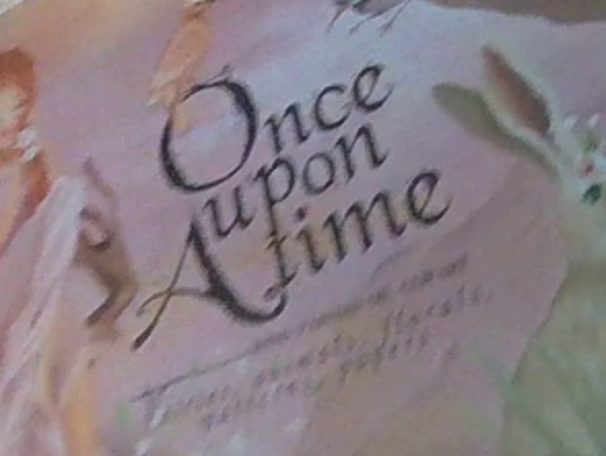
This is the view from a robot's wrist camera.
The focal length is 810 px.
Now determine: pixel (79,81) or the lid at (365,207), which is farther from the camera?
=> pixel (79,81)
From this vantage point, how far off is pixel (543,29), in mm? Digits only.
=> 150
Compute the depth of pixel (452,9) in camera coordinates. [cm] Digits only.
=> 16.1
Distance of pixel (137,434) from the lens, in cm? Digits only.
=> 16.7
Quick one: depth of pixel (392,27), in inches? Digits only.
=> 6.6
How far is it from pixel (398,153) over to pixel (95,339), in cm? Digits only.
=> 7.7
